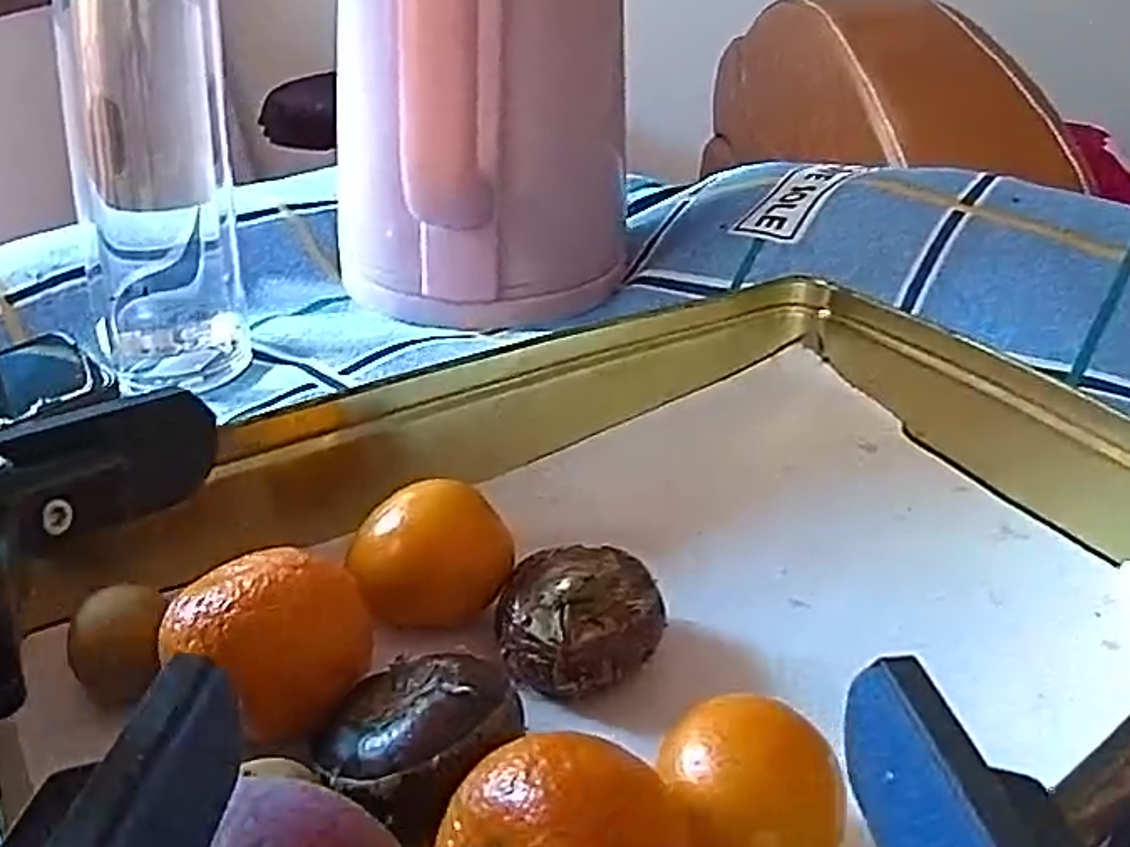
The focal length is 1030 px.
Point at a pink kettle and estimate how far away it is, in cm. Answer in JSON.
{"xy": [484, 44], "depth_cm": 35.5}
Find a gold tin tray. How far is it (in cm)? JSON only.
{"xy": [297, 474], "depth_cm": 26.9}
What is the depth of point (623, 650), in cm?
22.4
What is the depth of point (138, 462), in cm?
14.4
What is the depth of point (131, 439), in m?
0.14
